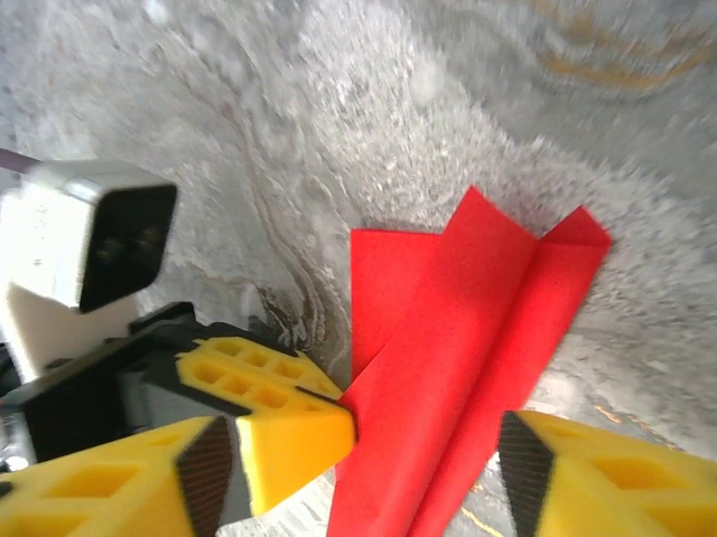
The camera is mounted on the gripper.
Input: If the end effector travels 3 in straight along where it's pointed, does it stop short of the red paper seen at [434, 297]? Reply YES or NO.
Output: NO
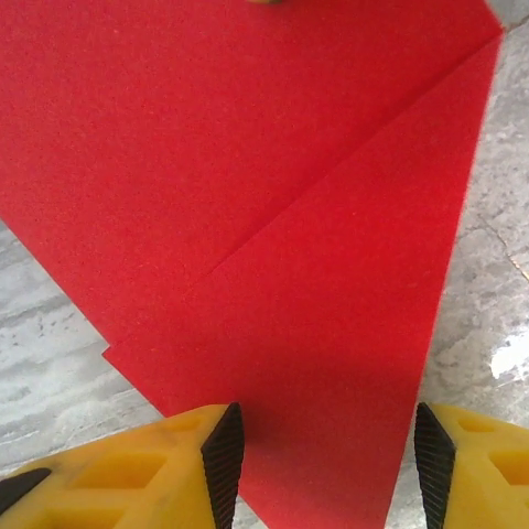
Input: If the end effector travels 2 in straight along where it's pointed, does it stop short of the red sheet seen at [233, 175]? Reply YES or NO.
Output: NO
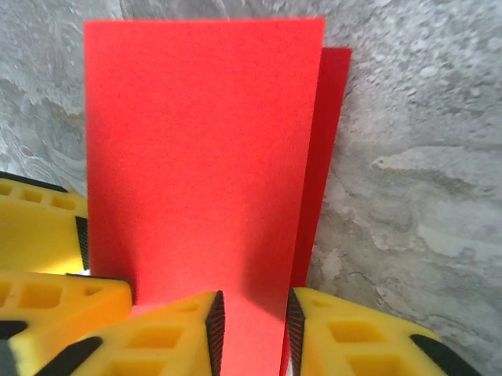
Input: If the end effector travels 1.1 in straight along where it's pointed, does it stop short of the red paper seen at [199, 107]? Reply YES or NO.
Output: NO
